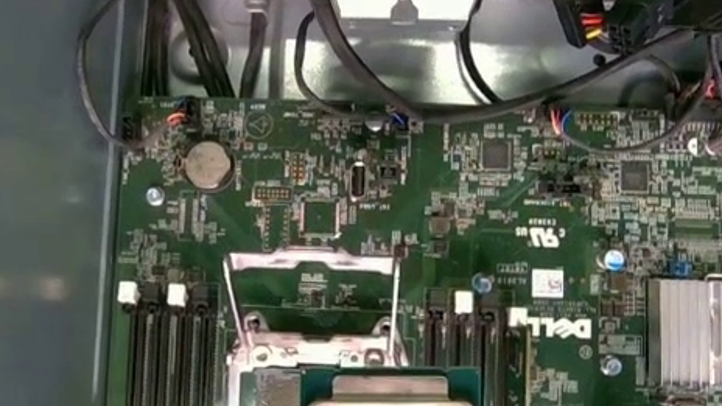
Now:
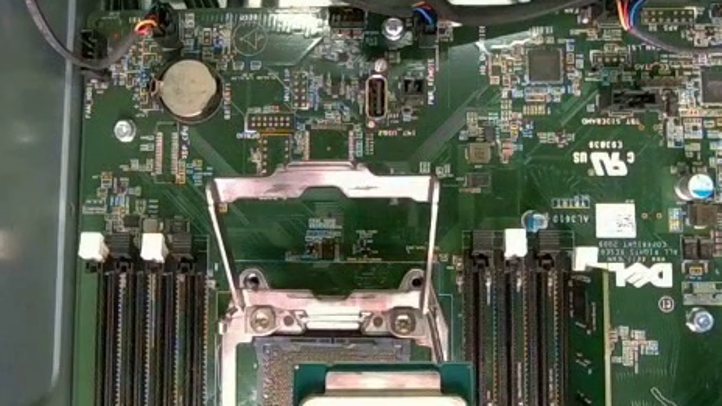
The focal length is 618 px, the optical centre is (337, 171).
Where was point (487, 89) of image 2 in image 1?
[449, 173]
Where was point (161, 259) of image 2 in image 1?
[182, 304]
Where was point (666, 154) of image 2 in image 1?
[590, 231]
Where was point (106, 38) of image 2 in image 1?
[141, 119]
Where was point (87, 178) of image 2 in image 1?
[123, 233]
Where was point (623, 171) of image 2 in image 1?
[555, 244]
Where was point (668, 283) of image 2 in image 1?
[587, 335]
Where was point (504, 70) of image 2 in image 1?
[463, 158]
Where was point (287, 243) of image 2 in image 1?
[283, 292]
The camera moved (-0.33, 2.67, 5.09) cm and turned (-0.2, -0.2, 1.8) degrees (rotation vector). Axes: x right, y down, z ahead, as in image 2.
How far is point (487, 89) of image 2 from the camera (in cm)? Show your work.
In image 1: (449, 173)
Lens distortion: small
Corrected for the turn = (449, 173) rotated by (0.2, 0.2, -1.8) degrees = (451, 167)
Disparity in y = 167 - 89 = 78 px
Pixels from centre = 167 - 171 = -4 px
Depth = (focal length · move down - pixels from centre · move ahead) / disparity = (618 · 2.67 - (-4) · 5.09) / 78 = (1650.06 - (-20.36)) / 78 = 1670.42 / 78 = 21.4 cm
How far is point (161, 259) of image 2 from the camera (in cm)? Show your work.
In image 1: (182, 304)
Lens distortion: small
Corrected for the turn = (182, 304) rotated by (0.2, 0.2, -1.8) degrees = (189, 306)
Disparity in y = 306 - 259 = 47 px
Pixels from centre = 306 - 171 = 135 px
Depth = (focal length · move down - pixels from centre · move ahead) / disparity = (618 · 2.67 - 135 · 5.09) / 47 = (1650.06 - 687.15) / 47 = 962.91 / 47 = 20.5 cm
